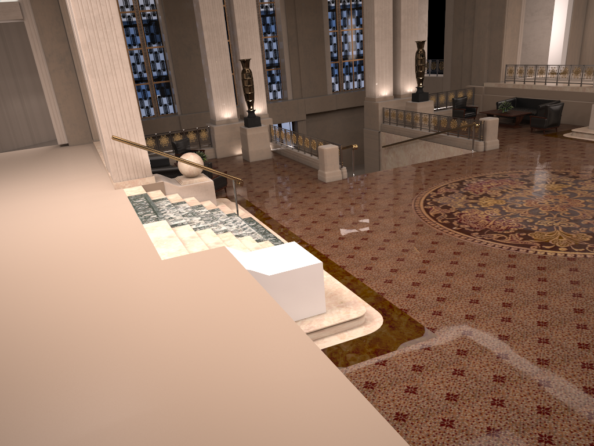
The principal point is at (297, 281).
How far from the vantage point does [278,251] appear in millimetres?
6317

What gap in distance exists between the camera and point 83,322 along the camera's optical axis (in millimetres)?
4730

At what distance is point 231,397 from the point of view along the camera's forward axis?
11.6 feet

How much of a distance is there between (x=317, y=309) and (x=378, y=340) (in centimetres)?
82

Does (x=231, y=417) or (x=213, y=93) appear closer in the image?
(x=231, y=417)

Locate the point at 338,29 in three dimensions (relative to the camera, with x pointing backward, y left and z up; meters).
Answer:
(-23.87, -1.94, 11.78)

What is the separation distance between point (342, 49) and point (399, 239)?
743 inches

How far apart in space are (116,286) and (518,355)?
4.26m

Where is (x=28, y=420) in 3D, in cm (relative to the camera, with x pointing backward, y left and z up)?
(-349, 184, -94)

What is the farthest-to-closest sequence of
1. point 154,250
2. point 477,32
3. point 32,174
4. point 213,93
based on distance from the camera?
1. point 477,32
2. point 213,93
3. point 32,174
4. point 154,250

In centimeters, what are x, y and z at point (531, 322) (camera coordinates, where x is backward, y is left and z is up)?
(-587, -269, -47)

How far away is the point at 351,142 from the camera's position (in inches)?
1020

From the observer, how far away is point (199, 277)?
17.8 ft

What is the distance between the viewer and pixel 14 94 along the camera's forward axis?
19.8 m

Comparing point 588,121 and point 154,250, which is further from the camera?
point 588,121

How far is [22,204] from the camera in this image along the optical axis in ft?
29.3

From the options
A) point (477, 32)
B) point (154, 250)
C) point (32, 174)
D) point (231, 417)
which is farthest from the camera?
point (477, 32)

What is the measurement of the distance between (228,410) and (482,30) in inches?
782

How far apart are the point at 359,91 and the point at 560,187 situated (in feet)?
52.3

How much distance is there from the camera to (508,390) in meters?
4.83

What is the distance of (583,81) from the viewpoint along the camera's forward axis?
18.1 m

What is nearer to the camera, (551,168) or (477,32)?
(551,168)

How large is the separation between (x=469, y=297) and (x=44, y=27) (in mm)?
13048
